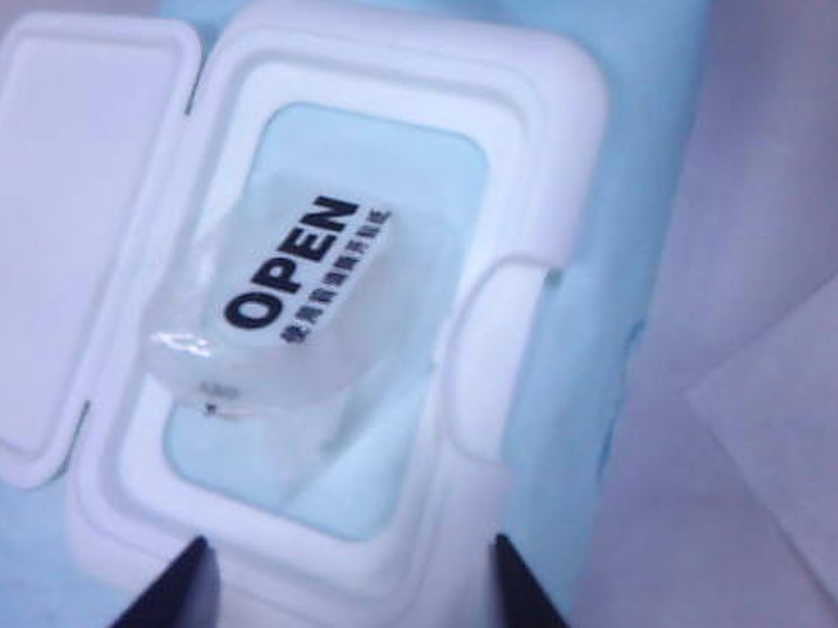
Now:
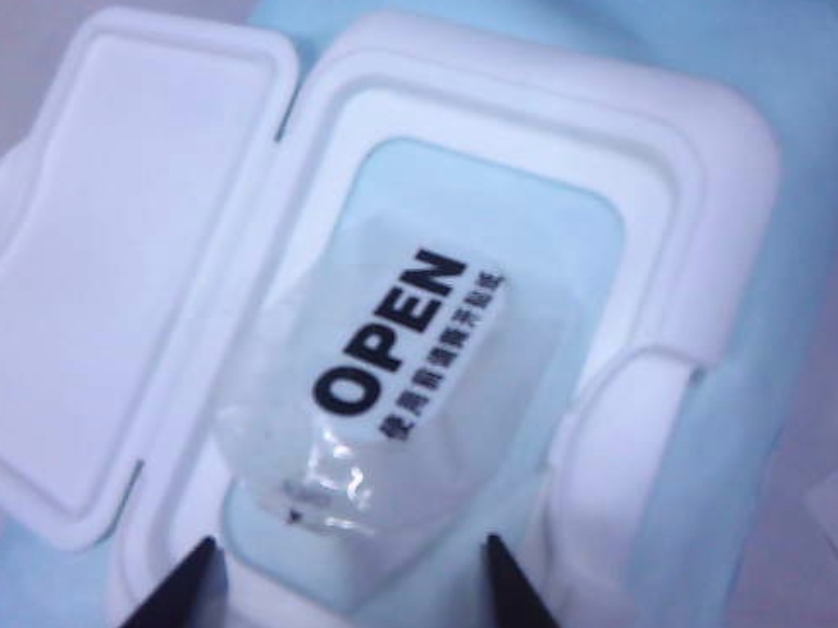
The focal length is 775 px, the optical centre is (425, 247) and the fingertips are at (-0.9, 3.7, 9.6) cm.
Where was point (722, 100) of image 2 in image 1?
[558, 47]
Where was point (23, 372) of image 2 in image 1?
out of view
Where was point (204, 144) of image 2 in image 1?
[123, 124]
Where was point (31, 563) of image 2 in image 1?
out of view
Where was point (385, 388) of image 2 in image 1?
[286, 305]
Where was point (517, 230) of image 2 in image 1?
[400, 172]
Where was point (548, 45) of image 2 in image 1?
[415, 13]
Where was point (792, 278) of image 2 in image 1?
[631, 193]
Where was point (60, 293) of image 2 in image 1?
[5, 268]
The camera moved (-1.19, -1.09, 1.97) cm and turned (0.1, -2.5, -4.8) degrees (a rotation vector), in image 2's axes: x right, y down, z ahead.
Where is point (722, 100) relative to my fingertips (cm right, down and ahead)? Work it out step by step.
Match in image 1: (558, 47)
Lens distortion: small
With the camera's turn undone = (558, 47) rotated by (-0.1, 2.5, 4.8) degrees = (609, 60)
Parallax in x = 609 - 722 = -113 px
Pixels from centre = 609 - 425 = 184 px
Depth = (focal length · move right - pixels from centre · move ahead) / parallax = (775 · (-1.19) - 184 · 1.97) / (-113) = (-922.25 - 362.48) / (-113) = -1284.73 / (-113) = 11.4 cm
Right of the camera = (x - centre x) · depth / focal length = (722 - 425) · 11.4 / 775 = 4.4 cm
Down from the camera = (y - centre y) · depth / focal length = (100 - 247) · 11.4 / 775 = -2.2 cm
Offset = (right, down, depth) - fingertips = (4.4, -2.2, 11.4) - (-0.9, 3.7, 9.6) = (5.3, -5.9, 1.8) cm
If I closed now, would that point be between the fingertips? no
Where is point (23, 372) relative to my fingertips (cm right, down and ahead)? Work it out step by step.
Match in image 1: out of view, so can't triangulate
Depth ≈ 14.2 cm
Right of the camera = (x - centre x) · depth / focal length = (23 - 425) · 14.2 / 775 = -7.4 cm
Down from the camera = (y - centre y) · depth / focal length = (372 - 247) · 14.2 / 775 = 2.3 cm
Offset = (right, down, depth) - fingertips = (-7.4, 2.3, 14.2) - (-0.9, 3.7, 9.6) = (-6.5, -1.4, 4.6) cm
If I closed now, would that point be between the fingertips? no
